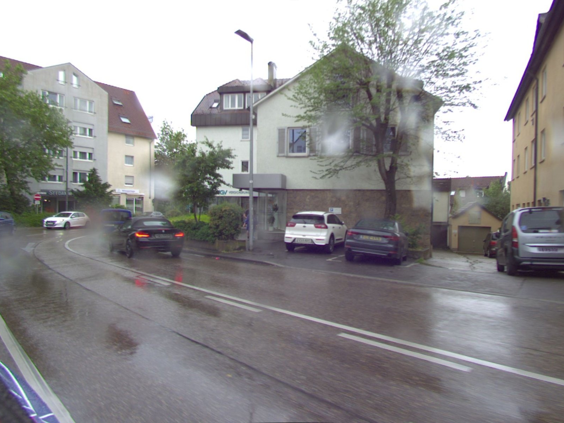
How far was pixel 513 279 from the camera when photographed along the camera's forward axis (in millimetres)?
8878

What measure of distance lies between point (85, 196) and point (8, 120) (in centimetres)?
999

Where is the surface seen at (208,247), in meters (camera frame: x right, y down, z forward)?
(-2.87, 1.39, 13.99)

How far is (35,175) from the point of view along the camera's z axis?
105 ft

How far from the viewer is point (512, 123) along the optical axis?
2641 centimetres

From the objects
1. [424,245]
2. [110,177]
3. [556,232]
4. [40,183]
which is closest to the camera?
[556,232]

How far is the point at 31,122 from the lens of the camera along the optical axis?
30.6m

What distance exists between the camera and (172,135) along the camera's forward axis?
56629mm

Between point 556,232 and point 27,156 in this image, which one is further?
point 27,156

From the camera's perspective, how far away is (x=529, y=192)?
18.9m

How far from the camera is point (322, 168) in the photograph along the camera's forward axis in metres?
17.1

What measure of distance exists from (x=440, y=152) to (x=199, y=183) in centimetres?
1047

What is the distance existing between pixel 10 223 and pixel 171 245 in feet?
52.9

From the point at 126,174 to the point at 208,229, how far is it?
38279 millimetres

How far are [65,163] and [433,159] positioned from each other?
39.1 meters

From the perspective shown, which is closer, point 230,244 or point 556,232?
point 556,232

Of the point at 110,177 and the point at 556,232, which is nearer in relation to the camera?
the point at 556,232

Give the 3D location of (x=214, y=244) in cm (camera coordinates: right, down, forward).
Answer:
(-262, 124, 1380)

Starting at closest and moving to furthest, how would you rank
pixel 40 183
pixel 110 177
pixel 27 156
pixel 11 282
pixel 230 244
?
pixel 11 282, pixel 230 244, pixel 27 156, pixel 40 183, pixel 110 177

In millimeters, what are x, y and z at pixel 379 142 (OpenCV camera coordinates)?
(4213, -2898, 14937)

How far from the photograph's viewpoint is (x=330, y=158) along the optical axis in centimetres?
1719

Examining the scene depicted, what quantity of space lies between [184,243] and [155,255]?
39.3 inches

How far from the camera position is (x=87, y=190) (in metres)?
37.6
